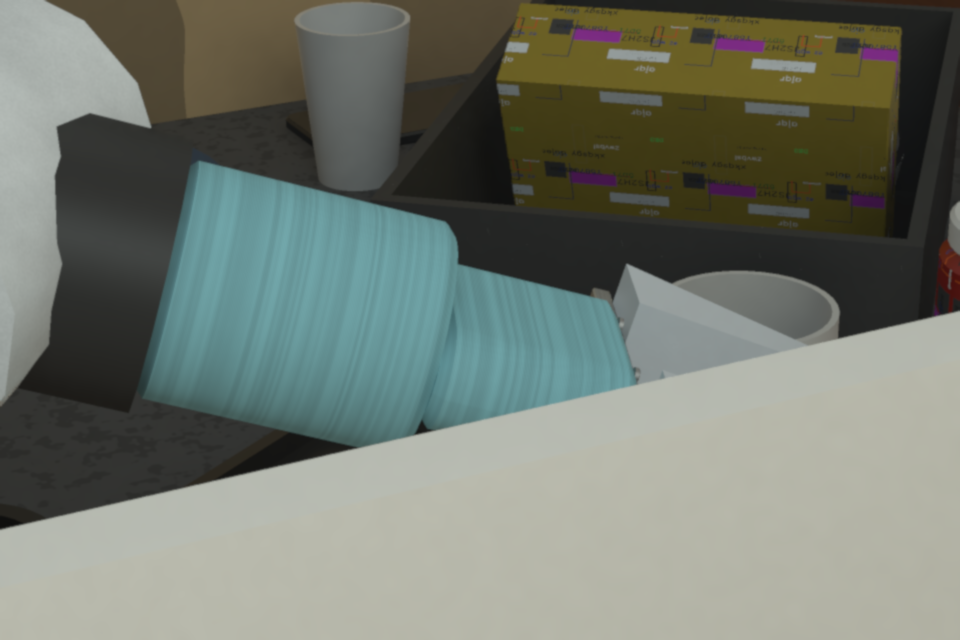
> Would the box at pixel (703, 117) be farther from the viewpoint than the cup at pixel (354, 89)?
(1) Yes
(2) No
2
> What distance separates point (181, 249) from the camera?
(1) 112 centimetres
(2) 60 centimetres
2
> Is the camera more than 50 centimetres away from point (39, 468)?
(1) No
(2) Yes
2
> Distance between the box at pixel (703, 117) and point (599, 632) please
(1) 39 centimetres
(2) 22 centimetres
(3) 126 centimetres
(4) 70 centimetres
4
> Point (39, 468) is how far from the cup at pixel (354, 89)?
(1) 39 centimetres
(2) 70 centimetres
(3) 127 centimetres
1
> Checking: how far is point (599, 632) from my camera right now?
(1) 69 centimetres
(2) 30 centimetres
(3) 106 centimetres
(4) 45 centimetres
4
> What's the z-distance of point (564, 142) from the camera?
(1) 116 centimetres
(2) 71 centimetres
1
